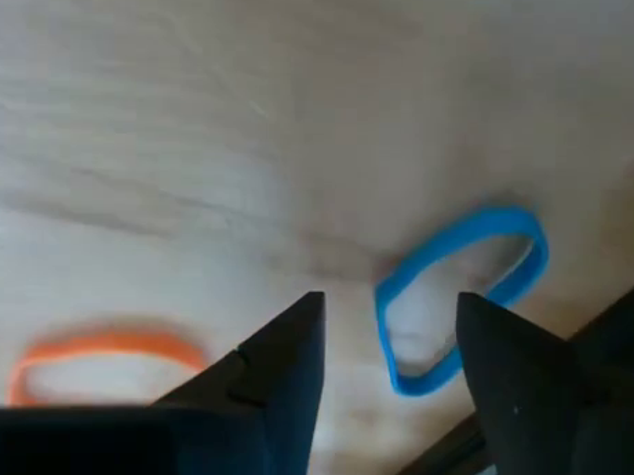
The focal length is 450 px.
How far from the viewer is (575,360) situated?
0.068 meters

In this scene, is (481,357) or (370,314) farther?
(370,314)

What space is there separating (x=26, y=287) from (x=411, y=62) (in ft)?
0.345

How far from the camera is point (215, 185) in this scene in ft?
0.302

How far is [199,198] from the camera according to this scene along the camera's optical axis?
9.5 centimetres

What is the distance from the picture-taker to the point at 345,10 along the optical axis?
6.8cm

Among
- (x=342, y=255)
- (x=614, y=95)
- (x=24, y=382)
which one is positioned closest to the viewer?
(x=614, y=95)

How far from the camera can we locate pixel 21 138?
0.282ft

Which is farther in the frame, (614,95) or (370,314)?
(370,314)

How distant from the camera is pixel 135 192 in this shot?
0.094 m

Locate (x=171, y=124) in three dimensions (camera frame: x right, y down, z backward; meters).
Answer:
(-0.026, -0.020, -0.083)

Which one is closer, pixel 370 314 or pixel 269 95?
pixel 269 95

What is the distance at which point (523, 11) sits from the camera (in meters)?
0.067

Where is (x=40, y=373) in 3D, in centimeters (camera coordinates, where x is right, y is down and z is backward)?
(-8.5, 4.2, -14.6)

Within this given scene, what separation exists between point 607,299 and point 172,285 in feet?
0.376

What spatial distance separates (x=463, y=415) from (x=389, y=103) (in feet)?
0.435

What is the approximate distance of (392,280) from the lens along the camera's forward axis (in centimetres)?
11.0

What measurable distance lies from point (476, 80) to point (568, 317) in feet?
0.266

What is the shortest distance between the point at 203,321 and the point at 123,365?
0.121 ft

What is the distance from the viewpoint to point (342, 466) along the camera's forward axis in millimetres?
203

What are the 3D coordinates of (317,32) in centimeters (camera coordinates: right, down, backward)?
(0.0, -3.2, -7.0)

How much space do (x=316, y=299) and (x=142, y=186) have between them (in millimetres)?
43

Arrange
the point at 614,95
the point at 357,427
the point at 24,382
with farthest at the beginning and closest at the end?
the point at 357,427 → the point at 24,382 → the point at 614,95
